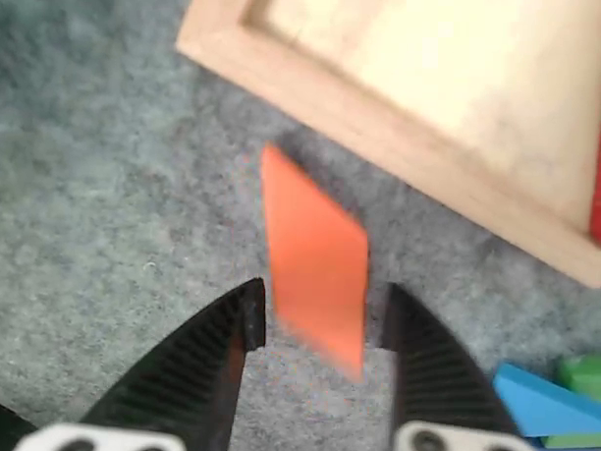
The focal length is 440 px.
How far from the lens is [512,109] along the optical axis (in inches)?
4.03

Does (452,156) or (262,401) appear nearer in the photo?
(452,156)

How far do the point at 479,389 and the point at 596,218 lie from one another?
0.056m

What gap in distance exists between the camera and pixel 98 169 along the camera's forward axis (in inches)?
4.55

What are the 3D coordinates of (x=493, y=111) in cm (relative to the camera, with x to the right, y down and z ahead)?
(4.4, -2.6, 10.3)

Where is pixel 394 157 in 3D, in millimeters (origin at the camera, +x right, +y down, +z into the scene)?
(21, -15, 101)

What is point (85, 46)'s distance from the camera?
9.9cm

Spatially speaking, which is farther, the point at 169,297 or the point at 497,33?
the point at 169,297

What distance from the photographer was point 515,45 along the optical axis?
95 millimetres

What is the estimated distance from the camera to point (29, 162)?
11.5 centimetres

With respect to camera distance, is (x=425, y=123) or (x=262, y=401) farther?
(x=262, y=401)

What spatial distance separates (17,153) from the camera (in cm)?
11.4

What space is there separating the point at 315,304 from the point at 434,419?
0.162 ft

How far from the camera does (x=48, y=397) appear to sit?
16.8cm

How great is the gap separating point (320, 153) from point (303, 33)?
2.8cm

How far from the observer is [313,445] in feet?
0.574

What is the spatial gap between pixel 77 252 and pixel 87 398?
0.069 meters
